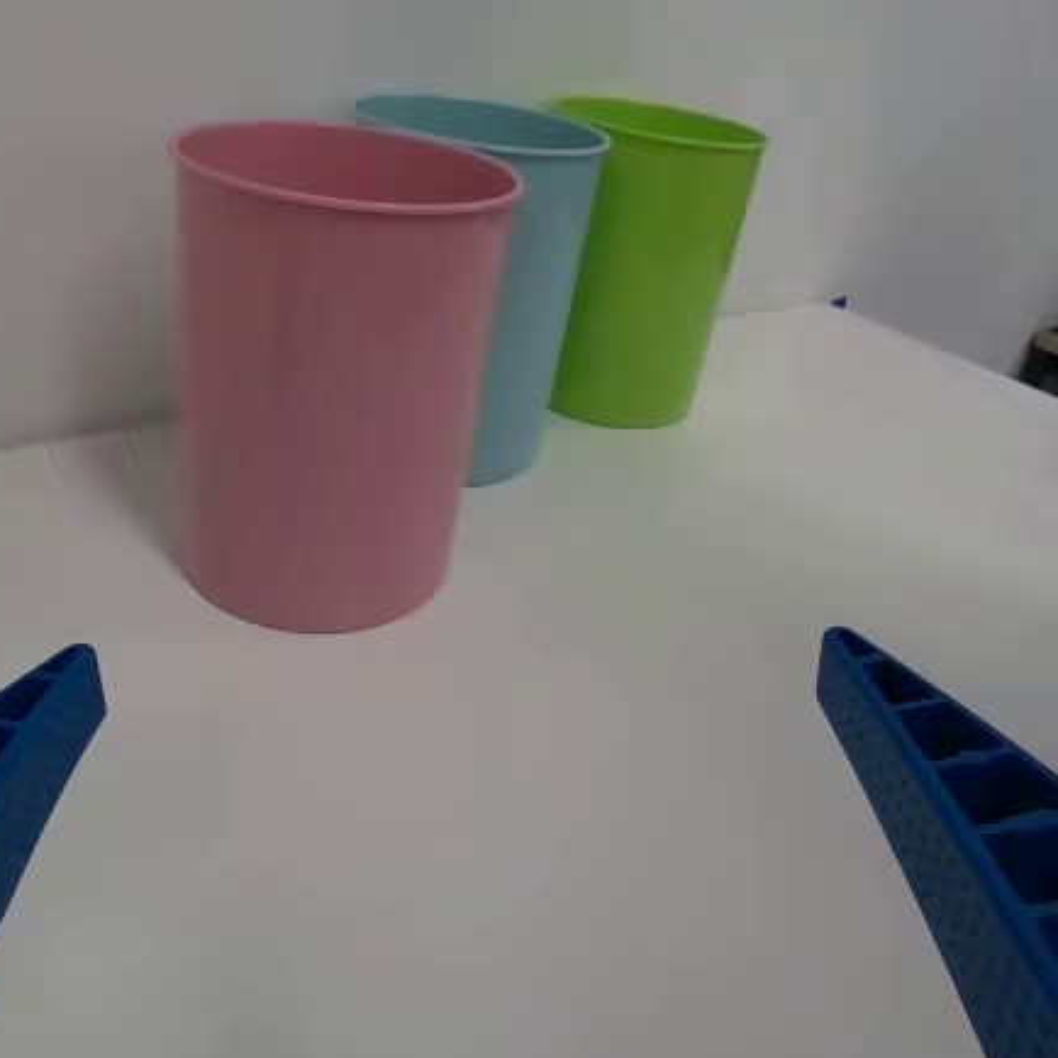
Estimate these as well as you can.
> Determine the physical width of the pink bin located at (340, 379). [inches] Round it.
6 in
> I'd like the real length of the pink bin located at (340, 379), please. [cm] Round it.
27 cm
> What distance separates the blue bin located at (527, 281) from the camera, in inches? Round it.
23 in
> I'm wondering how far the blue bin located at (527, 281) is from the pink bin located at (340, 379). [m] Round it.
0.19 m
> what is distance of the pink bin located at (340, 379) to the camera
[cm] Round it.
42 cm
